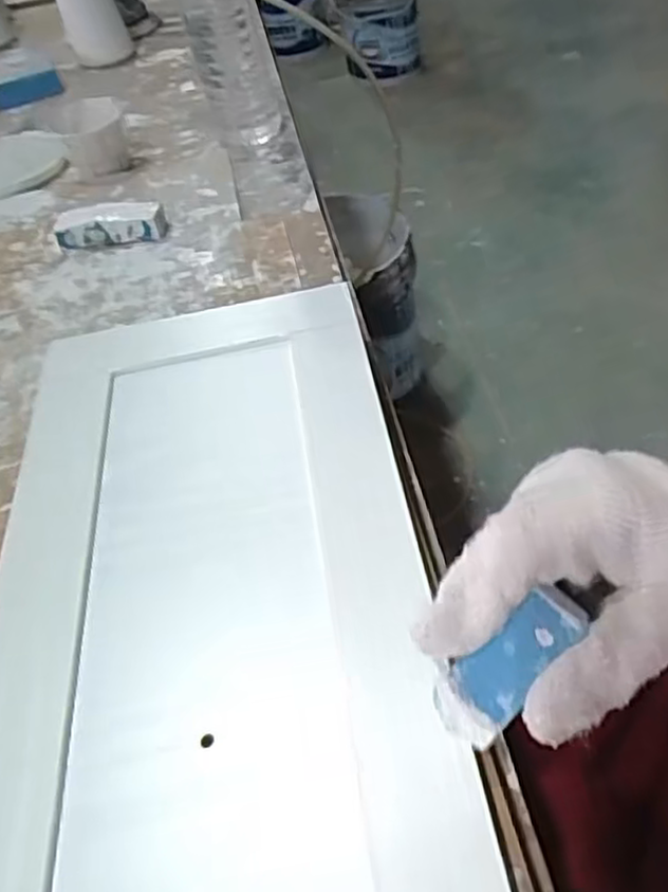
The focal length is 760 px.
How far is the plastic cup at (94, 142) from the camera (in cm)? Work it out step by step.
Endpoints: (83, 98), (106, 176)
Real span ≈ 6.6 cm
Span in the image = √((106 − 83)² + (176 − 98)²) = 81 px
Distance from the camera = focal length × real span / span in the image = 760 × 6.6 / 81 = 61.9 cm
